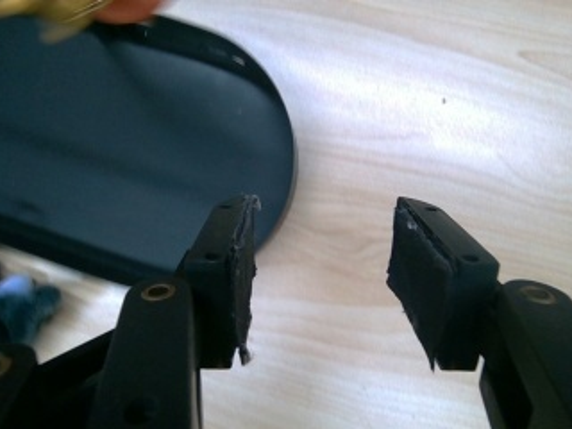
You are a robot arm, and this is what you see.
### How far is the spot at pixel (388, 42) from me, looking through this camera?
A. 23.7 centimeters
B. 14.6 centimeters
A.

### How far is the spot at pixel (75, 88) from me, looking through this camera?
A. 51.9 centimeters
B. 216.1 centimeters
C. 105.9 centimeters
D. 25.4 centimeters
D.

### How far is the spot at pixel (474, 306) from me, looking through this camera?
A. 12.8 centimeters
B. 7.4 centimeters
B.

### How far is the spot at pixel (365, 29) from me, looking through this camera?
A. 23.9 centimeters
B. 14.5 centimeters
A.

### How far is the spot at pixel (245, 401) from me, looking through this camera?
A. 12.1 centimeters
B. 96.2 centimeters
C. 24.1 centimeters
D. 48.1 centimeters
C.

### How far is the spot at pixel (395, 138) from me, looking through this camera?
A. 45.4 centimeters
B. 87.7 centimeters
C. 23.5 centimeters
C.

